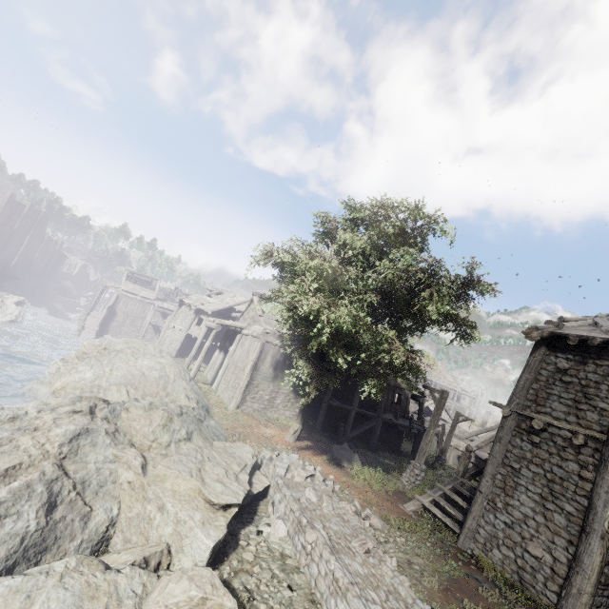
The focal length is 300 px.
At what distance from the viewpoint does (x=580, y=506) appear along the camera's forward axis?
26.5 ft

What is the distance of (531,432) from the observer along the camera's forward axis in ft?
31.9

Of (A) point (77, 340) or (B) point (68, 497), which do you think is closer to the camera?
(B) point (68, 497)

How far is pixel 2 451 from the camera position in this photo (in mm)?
6332

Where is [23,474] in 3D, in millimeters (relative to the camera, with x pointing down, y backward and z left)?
(3545, -6355, 5869)

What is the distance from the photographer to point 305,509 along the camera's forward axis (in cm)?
859

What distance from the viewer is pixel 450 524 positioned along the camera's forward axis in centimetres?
1062

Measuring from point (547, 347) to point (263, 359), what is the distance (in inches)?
603

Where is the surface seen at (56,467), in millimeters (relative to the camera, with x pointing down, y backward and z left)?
(3626, -6766, 5508)

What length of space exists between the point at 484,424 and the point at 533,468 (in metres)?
56.9

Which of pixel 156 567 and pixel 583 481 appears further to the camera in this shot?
pixel 583 481

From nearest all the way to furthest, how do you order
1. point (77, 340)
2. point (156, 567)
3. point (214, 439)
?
1. point (156, 567)
2. point (214, 439)
3. point (77, 340)

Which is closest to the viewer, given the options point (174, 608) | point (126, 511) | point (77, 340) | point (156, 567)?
point (174, 608)

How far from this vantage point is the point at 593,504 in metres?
7.84

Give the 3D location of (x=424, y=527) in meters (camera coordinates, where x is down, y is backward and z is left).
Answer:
(7.62, -10.40, -4.11)

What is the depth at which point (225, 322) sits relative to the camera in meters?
24.2

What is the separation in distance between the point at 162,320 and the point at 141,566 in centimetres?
4477

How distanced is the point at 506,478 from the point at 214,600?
9219 mm

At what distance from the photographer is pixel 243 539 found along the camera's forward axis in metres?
7.59

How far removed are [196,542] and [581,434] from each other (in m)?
10.5

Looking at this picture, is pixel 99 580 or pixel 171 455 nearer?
pixel 99 580

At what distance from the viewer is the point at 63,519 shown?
619 cm

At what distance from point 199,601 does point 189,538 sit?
1480mm
